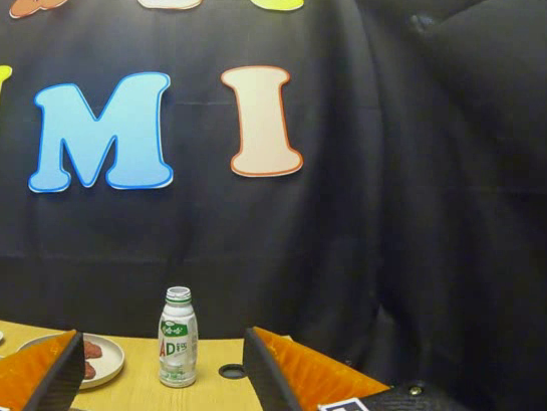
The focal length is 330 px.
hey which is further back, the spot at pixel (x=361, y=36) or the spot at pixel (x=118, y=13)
the spot at pixel (x=361, y=36)
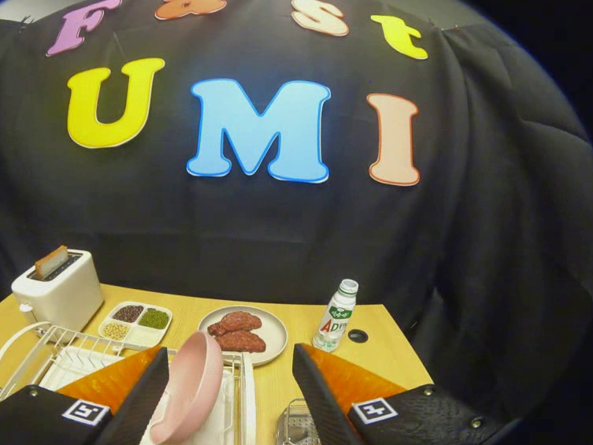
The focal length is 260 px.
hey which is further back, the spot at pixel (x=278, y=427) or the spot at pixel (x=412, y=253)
the spot at pixel (x=412, y=253)
